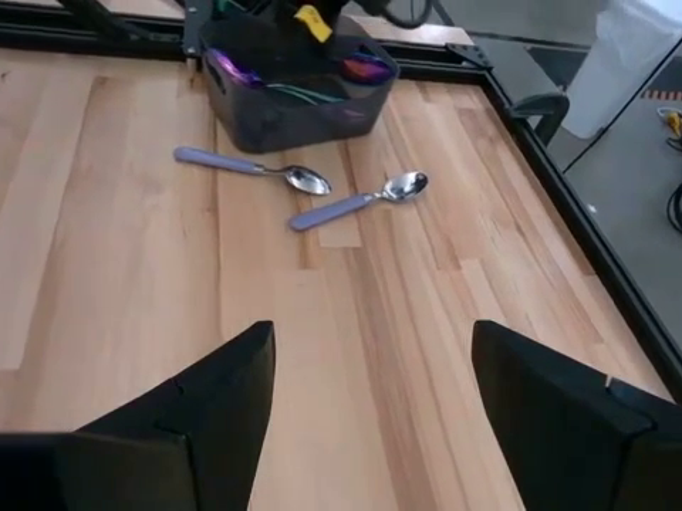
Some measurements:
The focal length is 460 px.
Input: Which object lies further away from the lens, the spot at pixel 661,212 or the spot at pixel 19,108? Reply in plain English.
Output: The more distant is the spot at pixel 661,212.
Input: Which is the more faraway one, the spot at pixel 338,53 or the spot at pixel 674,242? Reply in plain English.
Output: The spot at pixel 674,242 is the farther one.
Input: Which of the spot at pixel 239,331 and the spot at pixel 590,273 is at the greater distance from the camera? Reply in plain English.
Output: It's the spot at pixel 590,273.
